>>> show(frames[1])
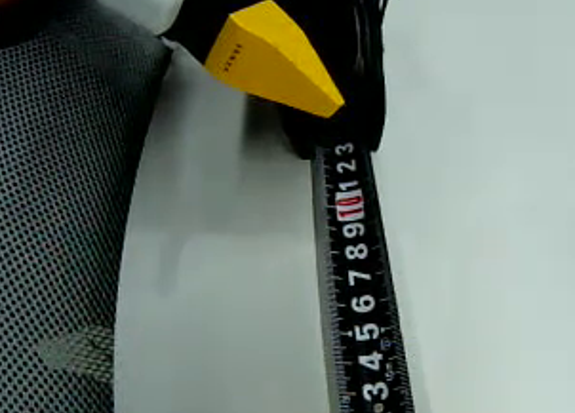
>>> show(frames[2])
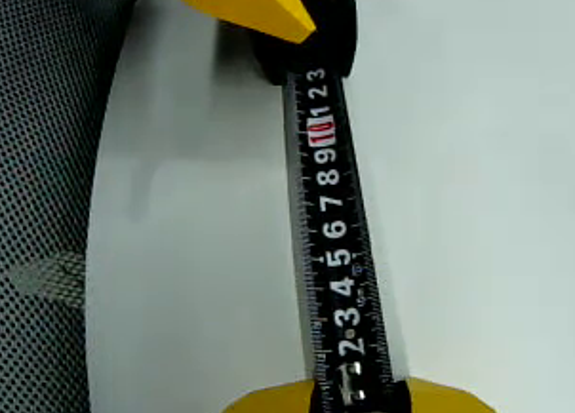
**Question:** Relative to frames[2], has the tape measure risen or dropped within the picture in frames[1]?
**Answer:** Dropped.

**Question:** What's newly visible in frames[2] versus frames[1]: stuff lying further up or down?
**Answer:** Down.

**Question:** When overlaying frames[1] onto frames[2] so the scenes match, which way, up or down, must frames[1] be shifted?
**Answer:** Up.

